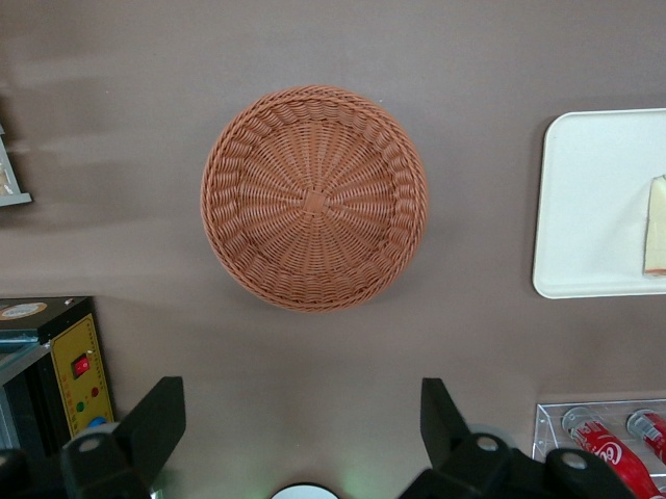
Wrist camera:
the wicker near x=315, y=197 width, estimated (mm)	288
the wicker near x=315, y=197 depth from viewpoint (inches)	21.9
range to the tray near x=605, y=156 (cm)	55.3
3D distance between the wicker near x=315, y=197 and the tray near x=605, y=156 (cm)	40.3
